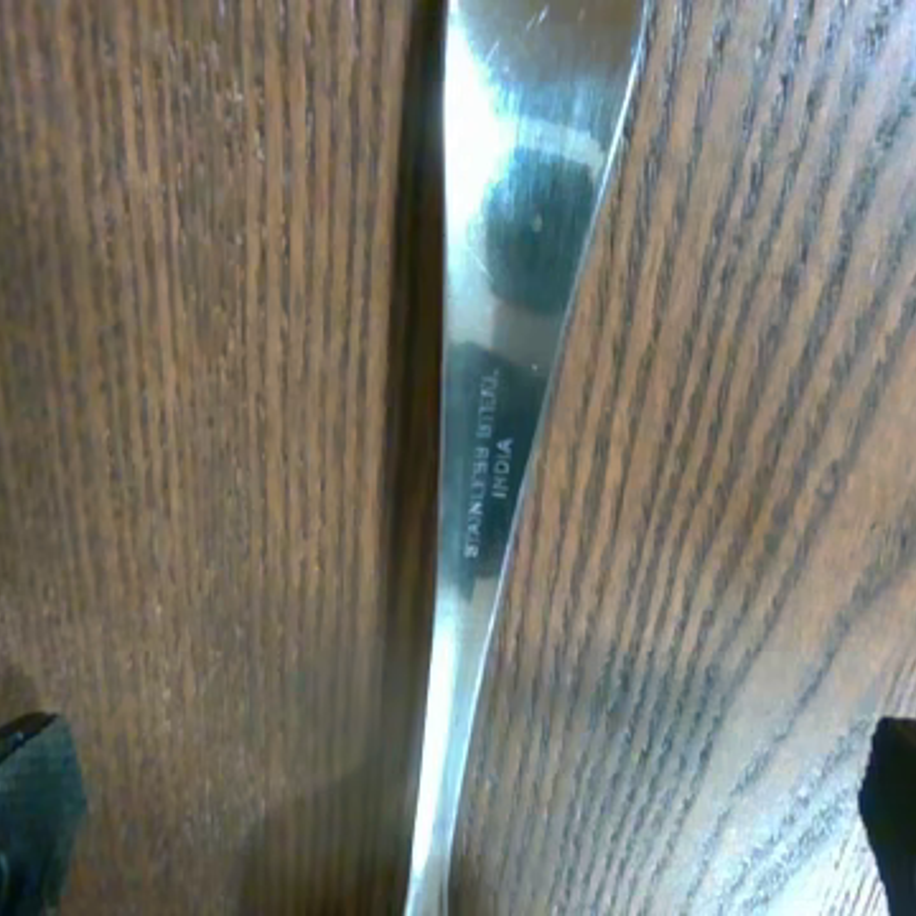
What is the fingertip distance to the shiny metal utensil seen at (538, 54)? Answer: From the end effector fingertips to the shiny metal utensil seen at (538, 54) it is 0.076 meters.
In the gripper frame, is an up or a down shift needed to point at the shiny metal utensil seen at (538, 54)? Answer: In gripper coordinates, pointing straight at the shiny metal utensil seen at (538, 54) requires the gripper to move up.
